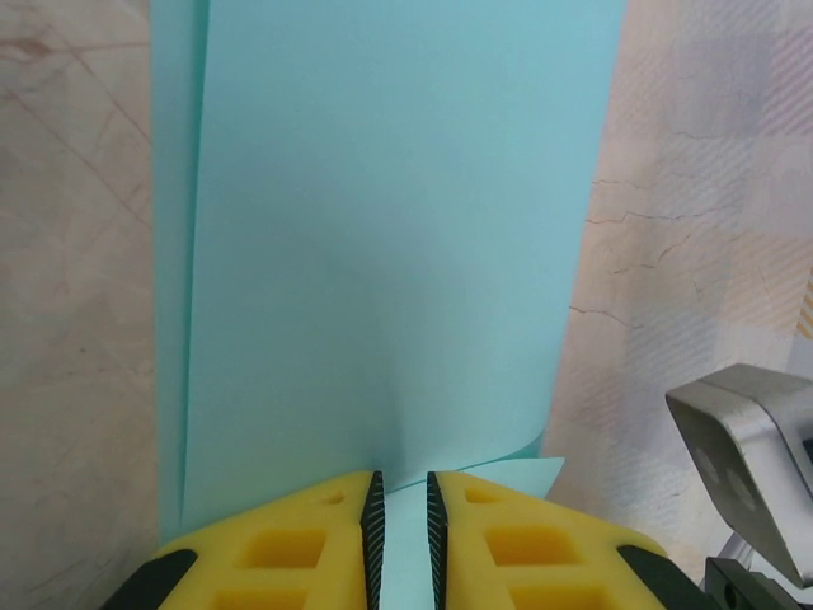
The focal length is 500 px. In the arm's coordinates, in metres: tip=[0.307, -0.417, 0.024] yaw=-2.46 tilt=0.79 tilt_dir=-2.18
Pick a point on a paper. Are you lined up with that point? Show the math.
Paper: pixel (399, 149)
Going straight down, the gripper lands at: (384, 483)
Error right in the picture: about 0.004 m
Error up in the picture: about 0.062 m
Picture right, in the arm's axes = (cos(yaw), sin(yaw)) = (cos(-2.46), sin(-2.46)) = (-0.777, -0.630)
Picture up, in the arm's axes = (-sin(yaw), cos(yaw)) = (0.630, -0.777)
Move = error right * picture right + error up * picture up = 0.004 * (-0.777, -0.630) + 0.062 * (0.630, -0.777) = (0.036, -0.051) m
New position = tip + move = (0.307, -0.417) + (0.036, -0.051) = (0.343, -0.468) m
Distance to move = sqrt(0.036^2 + (-0.051)^2) = 0.062 m
Lined up (within 0.02 m)? 0.062 >= 0.02, so no
